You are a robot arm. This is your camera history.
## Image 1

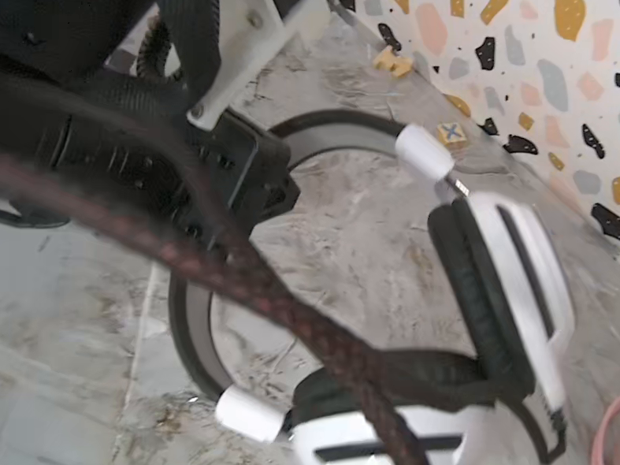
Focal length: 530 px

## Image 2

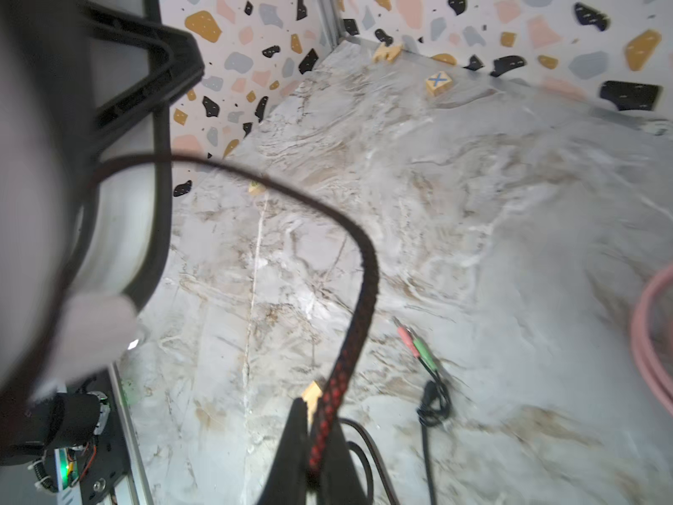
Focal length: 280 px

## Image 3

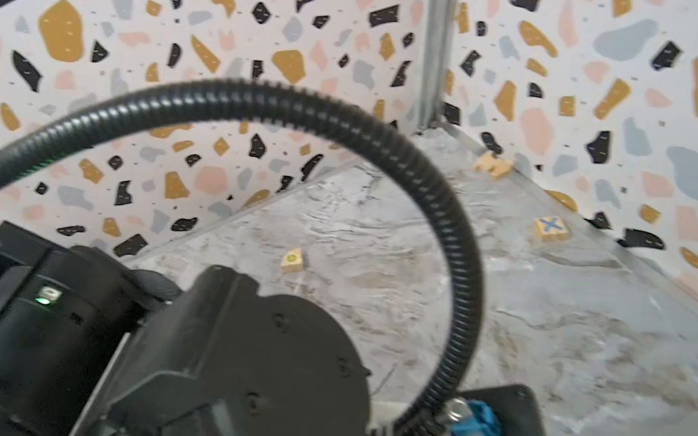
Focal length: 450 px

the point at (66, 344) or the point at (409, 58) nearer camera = the point at (66, 344)
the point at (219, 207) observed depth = 78.1 centimeters
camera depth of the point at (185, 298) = 13.7 centimeters
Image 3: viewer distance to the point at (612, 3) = 60.5 centimeters
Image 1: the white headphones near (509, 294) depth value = 21.4 centimeters
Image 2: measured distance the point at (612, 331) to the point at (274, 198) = 43.9 centimeters
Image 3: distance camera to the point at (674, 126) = 59.1 centimeters
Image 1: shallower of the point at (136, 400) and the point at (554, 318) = the point at (554, 318)
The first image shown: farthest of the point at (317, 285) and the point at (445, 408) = the point at (317, 285)
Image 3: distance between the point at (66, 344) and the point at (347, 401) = 11.1 centimeters
